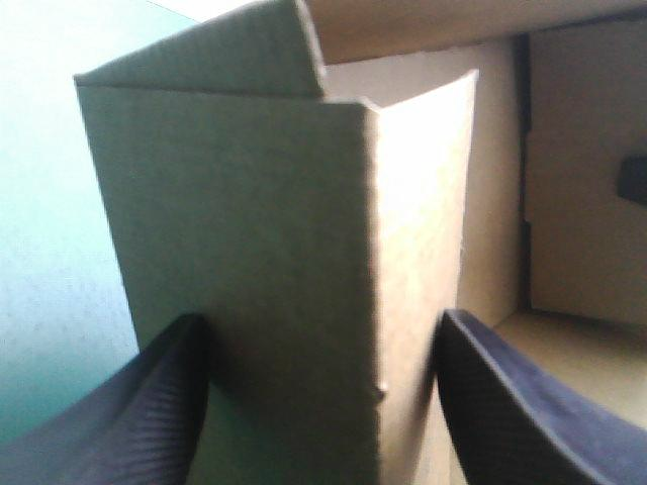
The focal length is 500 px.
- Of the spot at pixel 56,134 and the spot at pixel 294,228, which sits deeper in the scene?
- The spot at pixel 56,134.
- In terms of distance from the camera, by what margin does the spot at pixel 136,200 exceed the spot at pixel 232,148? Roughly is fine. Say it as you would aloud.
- Three centimetres.
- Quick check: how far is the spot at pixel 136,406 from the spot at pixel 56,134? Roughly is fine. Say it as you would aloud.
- Twenty-nine centimetres.
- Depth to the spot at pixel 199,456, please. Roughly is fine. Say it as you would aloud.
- Fourteen centimetres.
